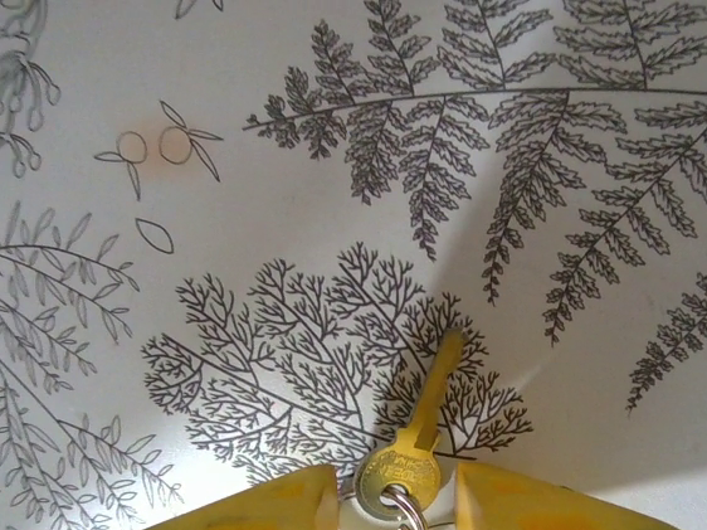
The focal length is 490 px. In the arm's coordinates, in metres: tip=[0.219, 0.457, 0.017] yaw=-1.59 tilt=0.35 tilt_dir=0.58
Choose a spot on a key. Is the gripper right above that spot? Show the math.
Key: at (405, 465)
Where the gripper would land: (397, 489)
Offset right in the picture ≈ 0.002 m
Offset up in the picture ≈ 0.005 m
Picture right, in the arm's axes = (cos(yaw), sin(yaw)) = (cos(-1.59), sin(-1.59)) = (-0.019, -1.000)
Picture up, in the arm's axes = (-sin(yaw), cos(yaw)) = (1.000, -0.019)
Move = offset right × picture right + offset up × picture up = 0.002 × (-0.019, -1.000) + 0.005 × (1.000, -0.019) = (0.005, -0.002) m
Target = tip + move = (0.219, 0.457) + (0.005, -0.002) = (0.224, 0.455) m
Length of the move = √(0.005² + (-0.002)²) = 0.005 m
Lined up (within 0.02 m)? 0.005 < 0.02, so yes
